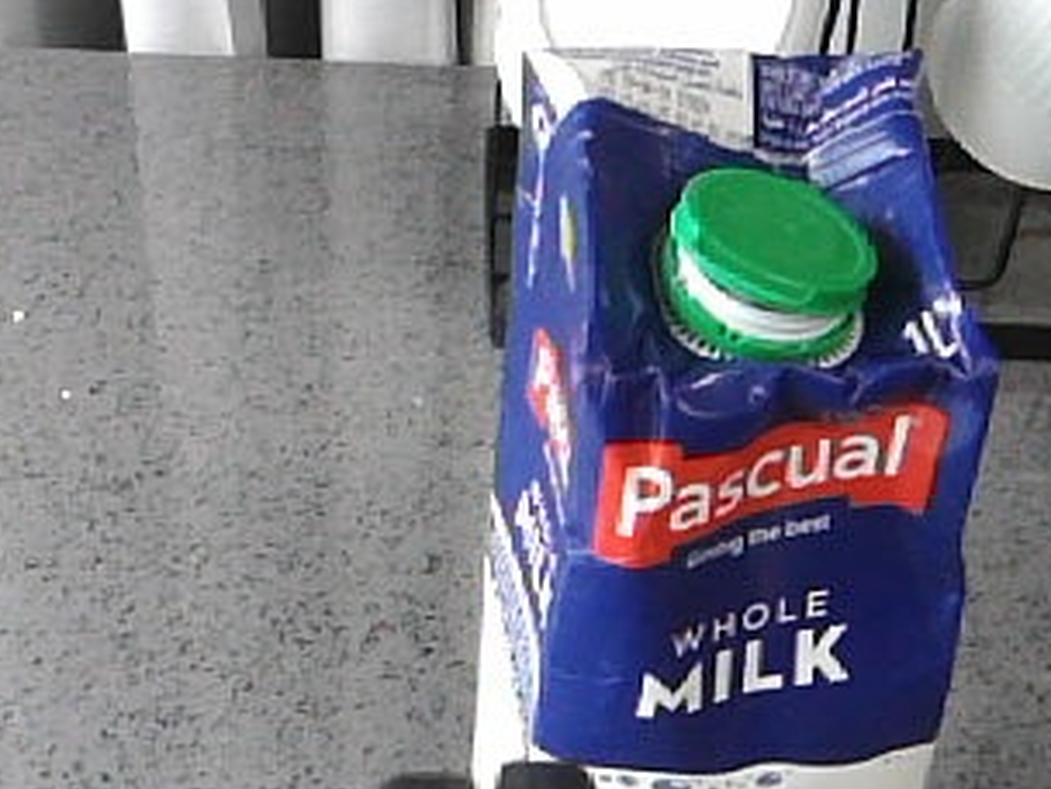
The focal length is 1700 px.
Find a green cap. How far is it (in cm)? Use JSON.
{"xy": [765, 261], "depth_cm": 23.9}
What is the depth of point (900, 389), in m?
0.243
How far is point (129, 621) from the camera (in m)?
0.453
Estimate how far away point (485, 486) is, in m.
0.502
